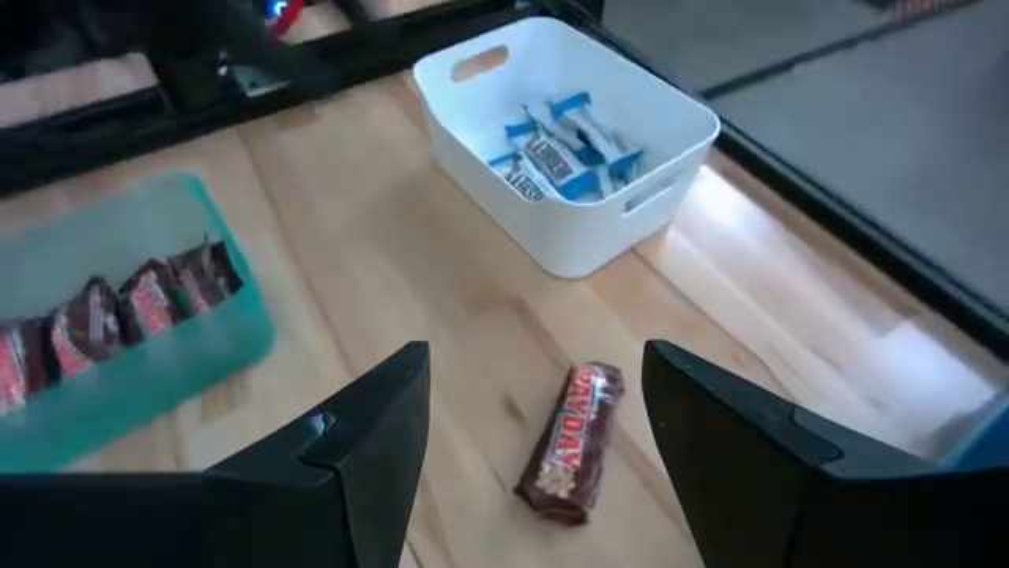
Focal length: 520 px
> Please work out how wide the single dark maroon bar is. (in millimetres) Number only.
33
> real length of the single dark maroon bar? (in millimetres) Number only.
89
